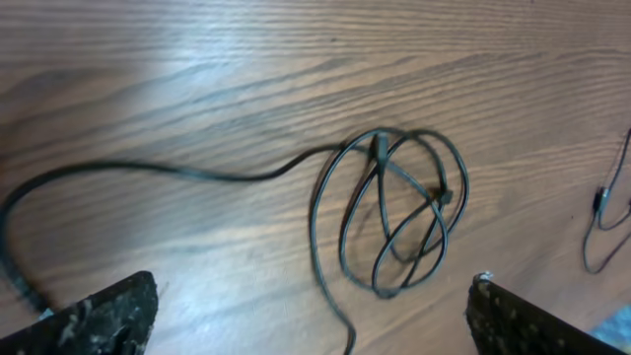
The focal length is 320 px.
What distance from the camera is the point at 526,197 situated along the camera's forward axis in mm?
426

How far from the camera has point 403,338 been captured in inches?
15.20

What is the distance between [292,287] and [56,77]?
22.8 centimetres

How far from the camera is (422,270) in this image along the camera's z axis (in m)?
0.368

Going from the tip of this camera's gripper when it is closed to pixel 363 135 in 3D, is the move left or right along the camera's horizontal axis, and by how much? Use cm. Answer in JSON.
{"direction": "right", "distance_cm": 4.1}

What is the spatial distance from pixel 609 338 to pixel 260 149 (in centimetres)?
100.5

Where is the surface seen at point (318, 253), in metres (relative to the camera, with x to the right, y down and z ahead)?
(0.002, 0.069, 0.294)

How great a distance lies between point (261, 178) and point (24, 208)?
0.145 metres

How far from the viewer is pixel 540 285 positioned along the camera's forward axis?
1.686 feet

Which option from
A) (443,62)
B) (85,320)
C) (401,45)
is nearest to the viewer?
(85,320)

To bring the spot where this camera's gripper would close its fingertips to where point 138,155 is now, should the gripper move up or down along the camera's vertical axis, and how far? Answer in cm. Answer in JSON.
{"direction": "up", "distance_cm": 4.8}

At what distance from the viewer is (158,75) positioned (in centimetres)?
19.9

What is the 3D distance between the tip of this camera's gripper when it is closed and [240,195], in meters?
0.161

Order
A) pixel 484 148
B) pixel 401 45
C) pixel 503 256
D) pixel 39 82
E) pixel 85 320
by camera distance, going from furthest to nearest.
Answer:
pixel 503 256 → pixel 484 148 → pixel 401 45 → pixel 39 82 → pixel 85 320

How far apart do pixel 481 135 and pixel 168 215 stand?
321mm

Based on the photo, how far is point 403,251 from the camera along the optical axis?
1.130ft

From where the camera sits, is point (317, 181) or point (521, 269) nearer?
point (317, 181)

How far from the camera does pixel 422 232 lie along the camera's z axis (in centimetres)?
35.0

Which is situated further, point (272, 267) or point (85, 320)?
point (272, 267)

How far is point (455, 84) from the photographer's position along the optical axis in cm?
31.4

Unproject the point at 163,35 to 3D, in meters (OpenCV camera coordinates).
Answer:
(-0.094, -0.087, 0.195)

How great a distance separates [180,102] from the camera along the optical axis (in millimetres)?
209

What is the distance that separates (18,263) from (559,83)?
1.791 feet

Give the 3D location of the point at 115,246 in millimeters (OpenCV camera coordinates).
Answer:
(-135, 46, 215)

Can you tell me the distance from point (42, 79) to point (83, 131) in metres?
0.033

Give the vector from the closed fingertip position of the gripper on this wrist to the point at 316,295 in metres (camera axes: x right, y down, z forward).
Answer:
(0.001, 0.078, 0.211)

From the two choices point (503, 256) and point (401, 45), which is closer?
point (401, 45)
